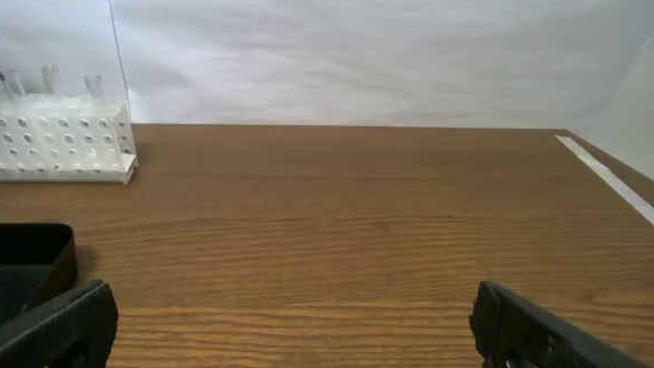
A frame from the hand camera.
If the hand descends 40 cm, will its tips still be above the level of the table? No
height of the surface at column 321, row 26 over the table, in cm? Its height is 15.8 cm.
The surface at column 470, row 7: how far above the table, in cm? Its height is 19.6 cm.
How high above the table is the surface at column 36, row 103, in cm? It's 9.1 cm up.
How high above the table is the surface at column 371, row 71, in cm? Its height is 9.4 cm.
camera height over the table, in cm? The camera is at 25.0 cm.
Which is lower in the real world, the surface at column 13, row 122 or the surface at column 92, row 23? It's the surface at column 13, row 122.
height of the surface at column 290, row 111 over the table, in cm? It's 2.4 cm up.
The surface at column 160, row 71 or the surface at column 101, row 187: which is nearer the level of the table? It's the surface at column 101, row 187.
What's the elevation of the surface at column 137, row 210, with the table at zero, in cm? It's 0.0 cm up.
